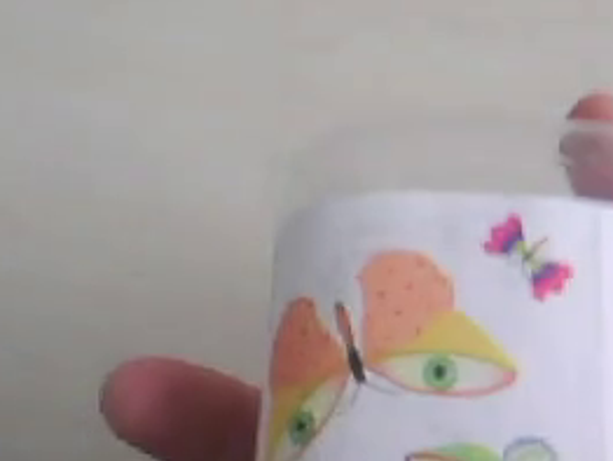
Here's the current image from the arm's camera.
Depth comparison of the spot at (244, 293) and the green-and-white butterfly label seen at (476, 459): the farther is the spot at (244, 293).
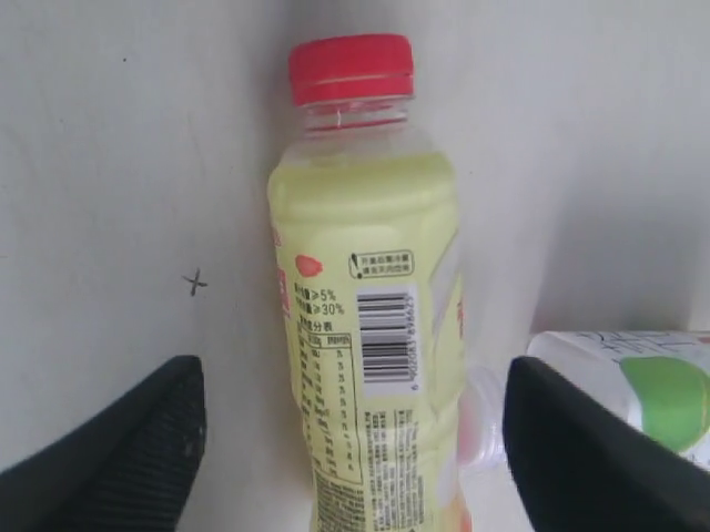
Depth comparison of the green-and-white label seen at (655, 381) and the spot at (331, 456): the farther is the green-and-white label seen at (655, 381).
